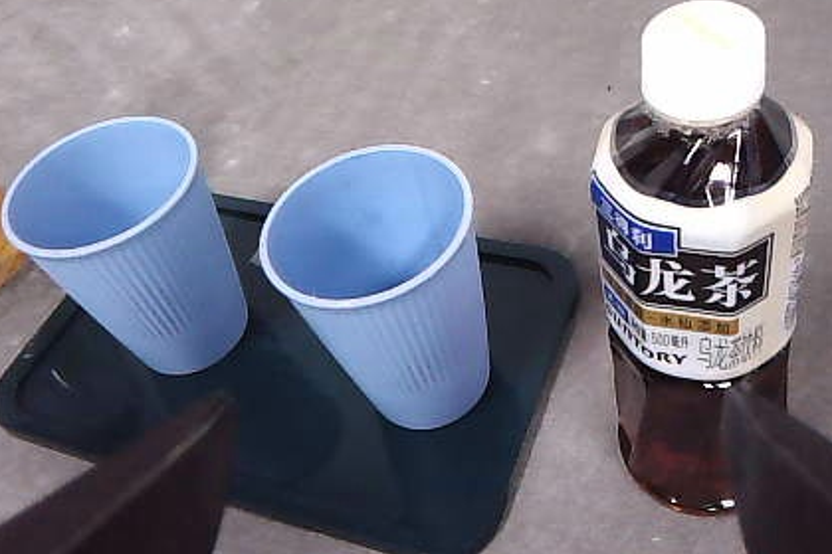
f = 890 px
Input: Scanning this photo from top to bottom, which do you reach first, the bottle near (x=702, y=167) or the white cap near (x=702, y=44)?
Output: The white cap.
Input: Picture a shutter sliding down over the image from the top. Which gets covered first: the bottle near (x=702, y=167) or the white cap near (x=702, y=44)?
Output: The white cap.
